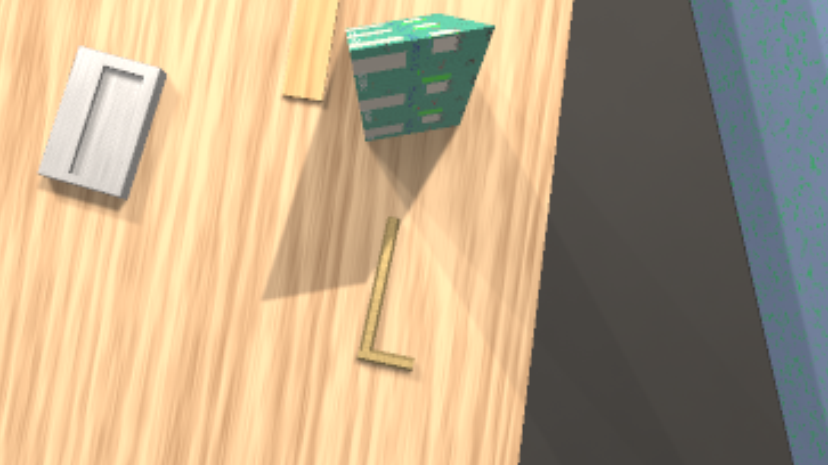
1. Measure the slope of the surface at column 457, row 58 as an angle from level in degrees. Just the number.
90
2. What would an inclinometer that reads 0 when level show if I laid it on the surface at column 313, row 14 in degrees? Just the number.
0
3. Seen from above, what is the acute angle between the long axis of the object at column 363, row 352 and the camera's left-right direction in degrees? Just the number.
78
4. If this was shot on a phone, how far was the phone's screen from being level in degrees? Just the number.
5
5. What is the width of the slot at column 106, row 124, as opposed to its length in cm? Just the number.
2.4
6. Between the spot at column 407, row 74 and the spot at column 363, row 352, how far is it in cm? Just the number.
17.2
